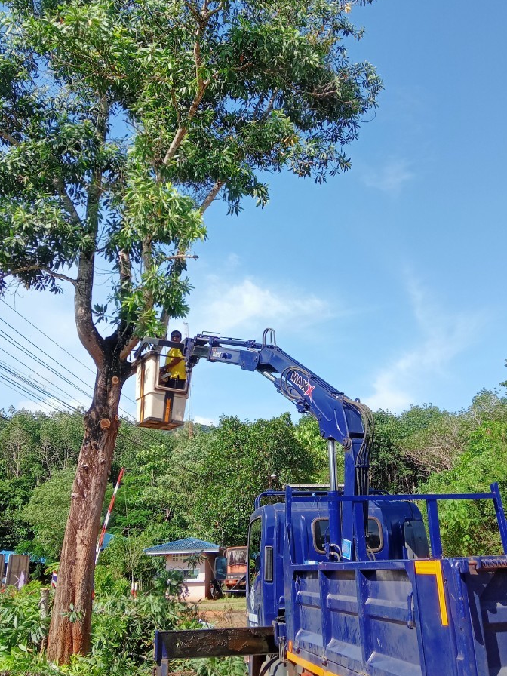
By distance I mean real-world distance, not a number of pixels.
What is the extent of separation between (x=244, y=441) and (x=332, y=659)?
79.8ft

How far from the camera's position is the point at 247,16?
1052cm

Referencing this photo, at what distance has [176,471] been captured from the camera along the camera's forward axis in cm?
3902

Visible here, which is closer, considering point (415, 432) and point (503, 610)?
point (503, 610)

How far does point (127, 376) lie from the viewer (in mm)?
10540

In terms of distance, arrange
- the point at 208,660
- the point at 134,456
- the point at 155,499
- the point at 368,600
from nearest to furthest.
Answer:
the point at 368,600
the point at 208,660
the point at 155,499
the point at 134,456

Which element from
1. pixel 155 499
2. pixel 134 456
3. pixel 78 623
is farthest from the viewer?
pixel 134 456

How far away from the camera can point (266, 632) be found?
7.77 metres

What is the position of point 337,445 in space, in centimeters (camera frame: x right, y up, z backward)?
(108, -137, -865)

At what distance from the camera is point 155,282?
29.5 ft

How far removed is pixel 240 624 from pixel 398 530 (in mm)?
10954

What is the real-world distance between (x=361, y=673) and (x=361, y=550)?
2.28 metres

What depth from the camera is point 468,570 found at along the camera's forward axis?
11.0ft

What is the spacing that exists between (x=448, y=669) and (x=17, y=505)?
46.5 m

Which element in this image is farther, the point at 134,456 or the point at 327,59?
the point at 134,456

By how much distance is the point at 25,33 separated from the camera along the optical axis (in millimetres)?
10621

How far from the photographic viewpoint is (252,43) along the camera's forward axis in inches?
403

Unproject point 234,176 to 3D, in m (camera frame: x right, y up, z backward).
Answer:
(-0.30, 2.51, -10.32)

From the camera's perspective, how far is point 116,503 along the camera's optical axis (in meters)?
43.0

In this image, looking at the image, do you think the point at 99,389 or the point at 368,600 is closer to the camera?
the point at 368,600

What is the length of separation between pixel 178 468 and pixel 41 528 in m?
8.39

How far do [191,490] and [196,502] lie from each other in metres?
5.14

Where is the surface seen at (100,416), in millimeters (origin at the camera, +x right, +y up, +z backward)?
(-2296, -1169, -10219)
